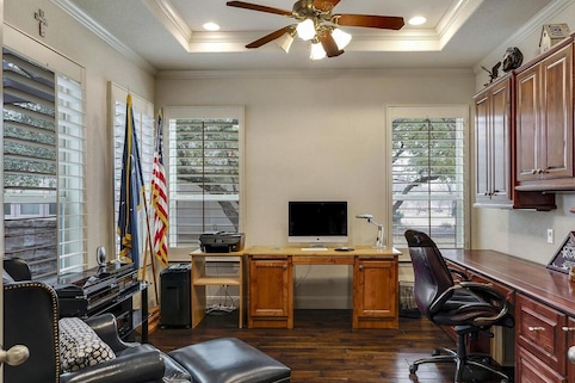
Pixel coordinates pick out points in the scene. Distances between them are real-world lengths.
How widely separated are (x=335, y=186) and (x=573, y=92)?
108 inches

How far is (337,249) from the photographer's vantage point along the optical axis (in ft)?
13.6

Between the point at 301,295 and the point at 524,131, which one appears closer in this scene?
the point at 524,131

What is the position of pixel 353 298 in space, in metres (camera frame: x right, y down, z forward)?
(0.70, 1.13, 3.90)

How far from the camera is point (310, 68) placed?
181 inches

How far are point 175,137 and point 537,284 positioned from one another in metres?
4.08

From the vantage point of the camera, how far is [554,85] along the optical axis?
7.77 feet

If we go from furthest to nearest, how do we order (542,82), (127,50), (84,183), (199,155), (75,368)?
(199,155)
(127,50)
(84,183)
(542,82)
(75,368)

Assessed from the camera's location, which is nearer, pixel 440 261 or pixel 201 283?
pixel 440 261

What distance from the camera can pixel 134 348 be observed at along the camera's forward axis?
2217 mm

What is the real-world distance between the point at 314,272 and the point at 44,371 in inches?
132

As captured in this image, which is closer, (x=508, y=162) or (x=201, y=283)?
(x=508, y=162)

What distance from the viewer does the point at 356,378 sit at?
9.14 ft

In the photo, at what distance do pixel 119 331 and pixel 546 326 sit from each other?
3.09m

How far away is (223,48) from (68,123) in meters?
1.80

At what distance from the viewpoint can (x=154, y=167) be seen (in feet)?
13.1

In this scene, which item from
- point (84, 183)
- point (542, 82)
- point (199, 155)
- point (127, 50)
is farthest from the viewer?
point (199, 155)

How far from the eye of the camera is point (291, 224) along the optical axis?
14.5ft

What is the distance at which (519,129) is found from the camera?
9.14 feet

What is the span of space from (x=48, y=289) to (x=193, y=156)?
3400 millimetres

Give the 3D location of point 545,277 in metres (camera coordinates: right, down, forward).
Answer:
(1.81, 0.60, 2.52)

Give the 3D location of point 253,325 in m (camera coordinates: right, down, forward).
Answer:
(-0.35, 1.42, 4.01)

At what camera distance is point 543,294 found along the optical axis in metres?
2.09
